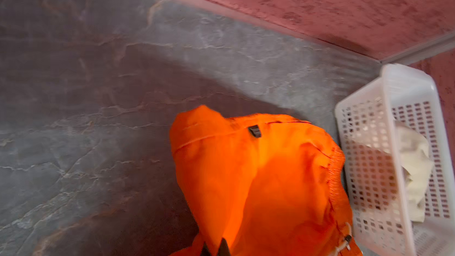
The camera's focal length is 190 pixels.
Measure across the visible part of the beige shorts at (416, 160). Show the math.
Physical span ≈ 18.5 cm
Opposite edges: (411, 128), (425, 212)
Span in pixels = √((425 - 411)² + (212 - 128)²) = 85 px
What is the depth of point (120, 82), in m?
0.214
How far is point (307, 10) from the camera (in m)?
0.346
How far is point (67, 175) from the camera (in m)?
0.182
